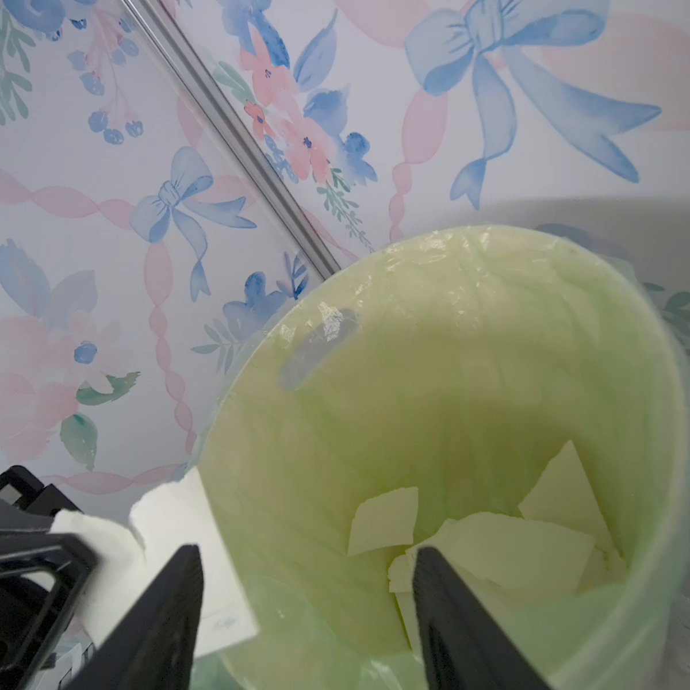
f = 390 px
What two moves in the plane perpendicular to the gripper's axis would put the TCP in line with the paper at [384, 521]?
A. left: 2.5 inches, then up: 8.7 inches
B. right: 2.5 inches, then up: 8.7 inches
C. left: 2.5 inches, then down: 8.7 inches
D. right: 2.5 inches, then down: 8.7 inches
D
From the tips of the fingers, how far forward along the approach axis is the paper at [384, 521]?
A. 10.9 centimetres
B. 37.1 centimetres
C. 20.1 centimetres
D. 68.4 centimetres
C
